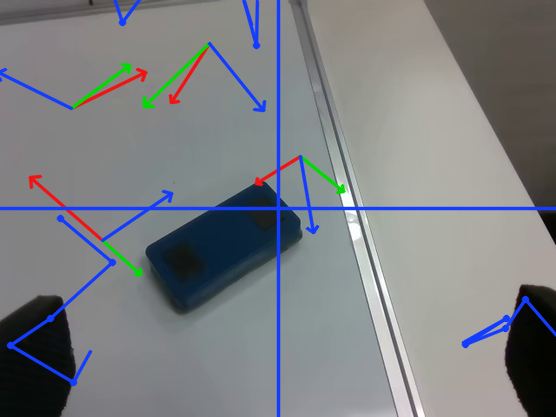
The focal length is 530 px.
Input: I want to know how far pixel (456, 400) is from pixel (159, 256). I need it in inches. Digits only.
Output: 9.6
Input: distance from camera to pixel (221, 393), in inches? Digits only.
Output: 14.7
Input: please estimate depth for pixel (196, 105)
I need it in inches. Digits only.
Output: 22.5
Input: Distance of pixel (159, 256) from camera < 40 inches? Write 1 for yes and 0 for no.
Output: 1
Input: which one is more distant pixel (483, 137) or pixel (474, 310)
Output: pixel (483, 137)
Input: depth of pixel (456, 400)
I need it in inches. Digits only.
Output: 14.8
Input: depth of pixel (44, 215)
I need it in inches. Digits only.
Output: 18.5
